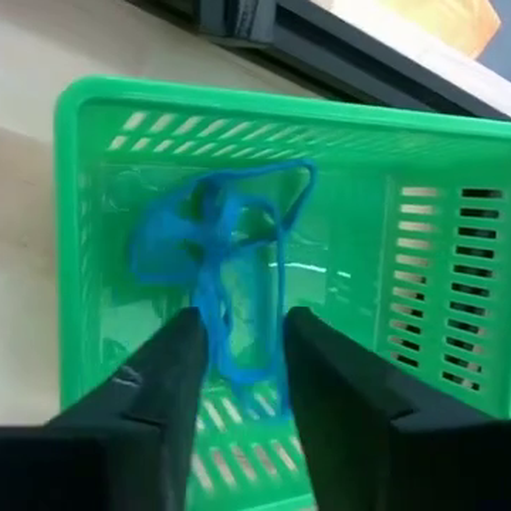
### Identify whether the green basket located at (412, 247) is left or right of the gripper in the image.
right

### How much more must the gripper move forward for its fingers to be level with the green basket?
0.08 meters

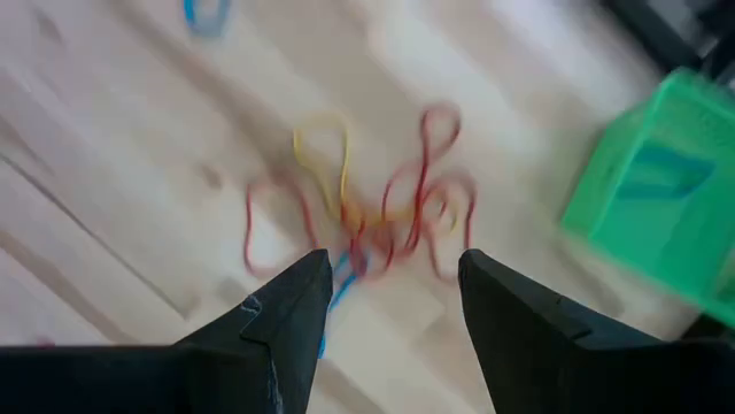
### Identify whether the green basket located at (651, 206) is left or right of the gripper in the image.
right

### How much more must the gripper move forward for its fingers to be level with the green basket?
0.16 meters

